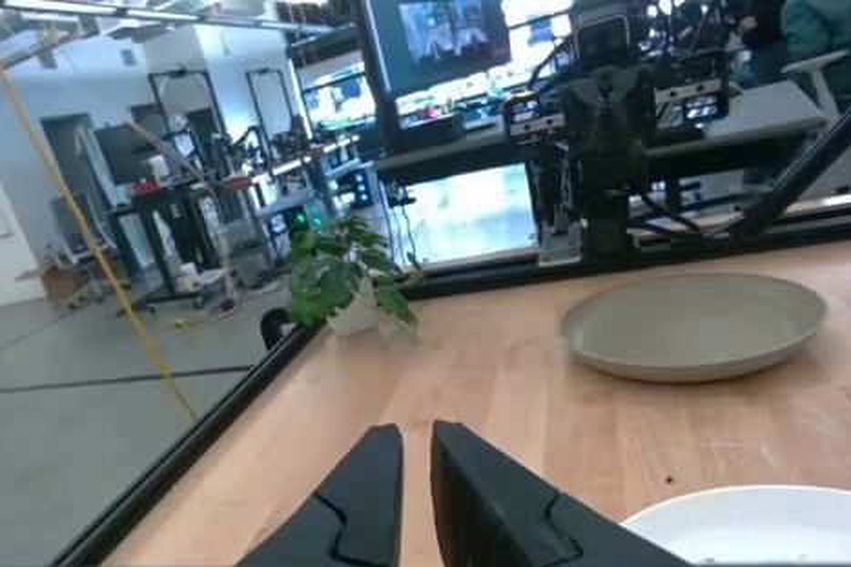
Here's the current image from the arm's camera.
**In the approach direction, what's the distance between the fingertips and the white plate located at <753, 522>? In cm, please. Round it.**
15

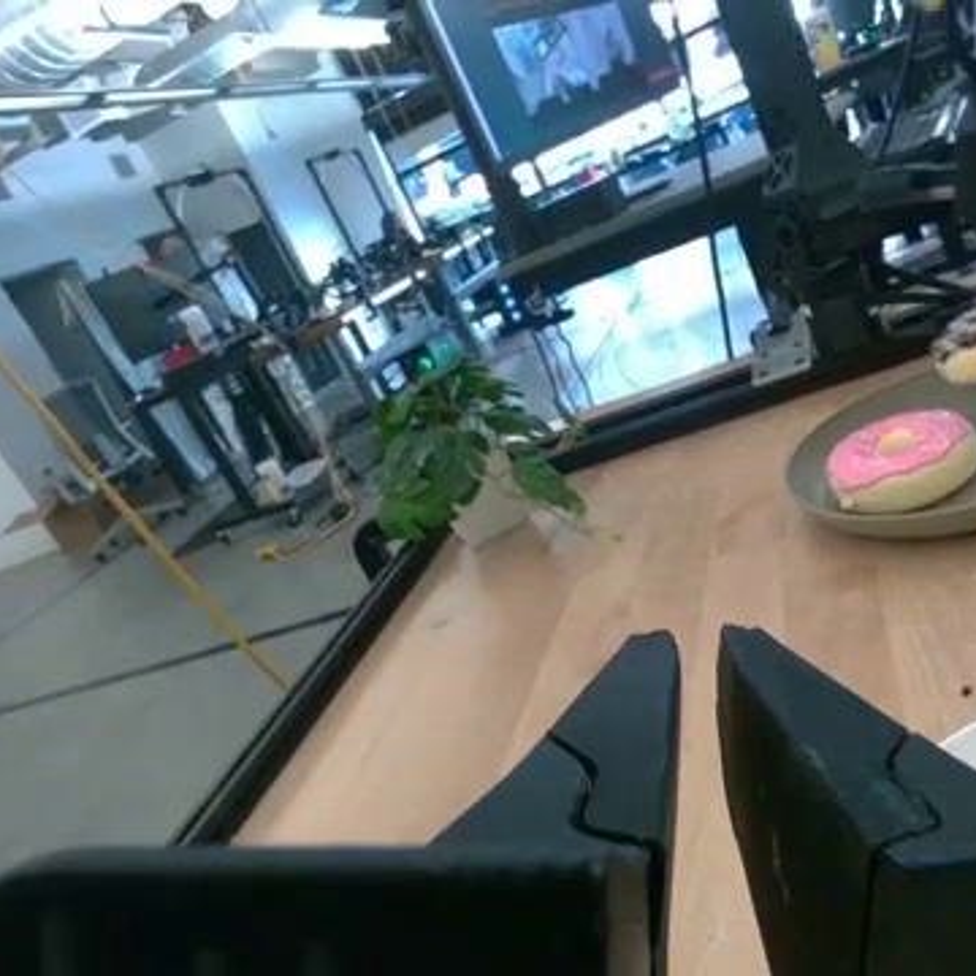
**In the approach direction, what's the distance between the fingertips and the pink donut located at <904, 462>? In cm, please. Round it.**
34

